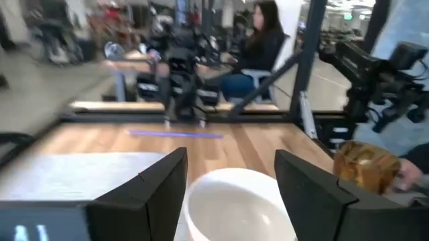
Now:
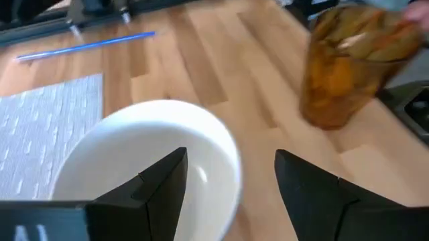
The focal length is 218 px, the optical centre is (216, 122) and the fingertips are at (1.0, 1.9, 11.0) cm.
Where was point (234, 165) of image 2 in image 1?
[284, 213]
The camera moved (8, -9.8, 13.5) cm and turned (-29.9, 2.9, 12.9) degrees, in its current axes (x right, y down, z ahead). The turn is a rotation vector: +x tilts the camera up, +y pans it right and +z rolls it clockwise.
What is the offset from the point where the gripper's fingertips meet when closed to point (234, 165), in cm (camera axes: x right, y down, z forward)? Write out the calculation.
In image 1: (284, 213)
Lens distortion: small
Corrected for the turn = (284, 213) rotated by (29.9, -2.9, -12.9) degrees = (273, 80)
Parallax in y = 80 − 165 = -85 px
Pixels from centre = 80 − 122 = -42 px
Depth = (focal length × move down − pixels from centre × move ahead) ÷ parallax = (218 × (-9.8) − (-42) × 13.5) ÷ (-85) = (-2136.4 − (-567)) ÷ (-85) = -1569.4 ÷ (-85) = 18.5 cm
Right of the camera = (x − centre x) × depth ÷ focal length = (234 − 216) × 18.5 ÷ 218 = 1.5 cm
Down from the camera = (y − centre y) × depth ÷ focal length = (165 − 122) × 18.5 ÷ 218 = 3.6 cm
Offset = (right, down, depth) − fingertips = (1.5, 3.6, 18.5) − (1.0, 1.9, 11.0) = (0.5, 1.7, 7.5) cm
Would the fingertips close on that exact spot? no
